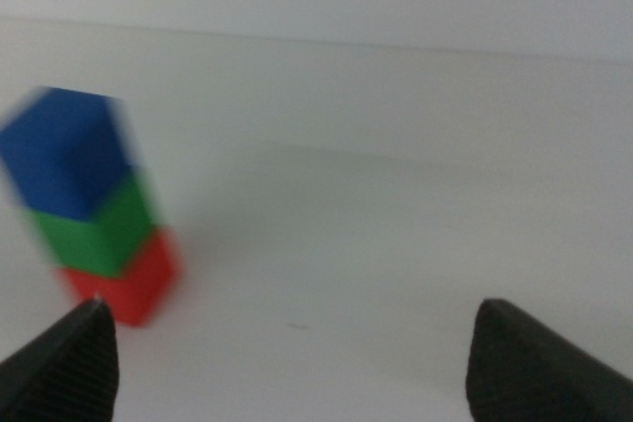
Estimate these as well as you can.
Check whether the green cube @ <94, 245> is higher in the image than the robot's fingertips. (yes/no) Yes
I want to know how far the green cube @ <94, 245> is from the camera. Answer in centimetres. 33.2 centimetres
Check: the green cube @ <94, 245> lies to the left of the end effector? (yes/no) Yes
